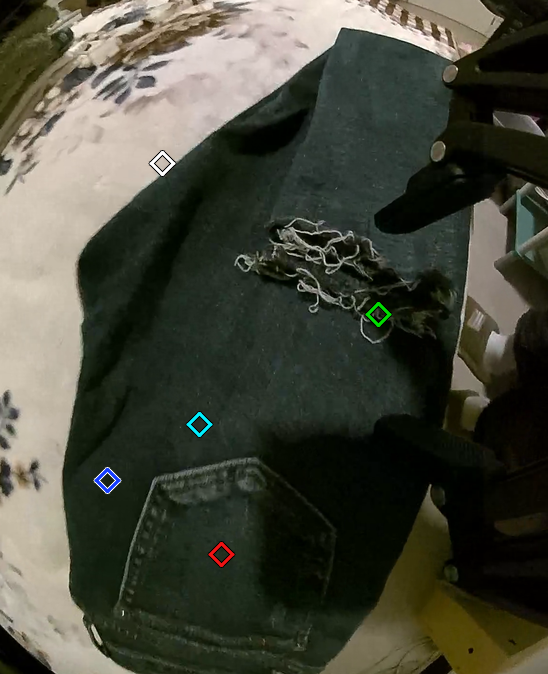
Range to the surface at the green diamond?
around 12.8 cm
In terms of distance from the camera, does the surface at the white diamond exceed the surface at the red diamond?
yes
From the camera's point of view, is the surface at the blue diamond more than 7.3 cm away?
yes
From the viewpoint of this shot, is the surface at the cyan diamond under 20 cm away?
yes
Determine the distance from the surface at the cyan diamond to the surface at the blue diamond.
around 5.6 cm
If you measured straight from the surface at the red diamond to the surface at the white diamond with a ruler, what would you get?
around 20.5 cm
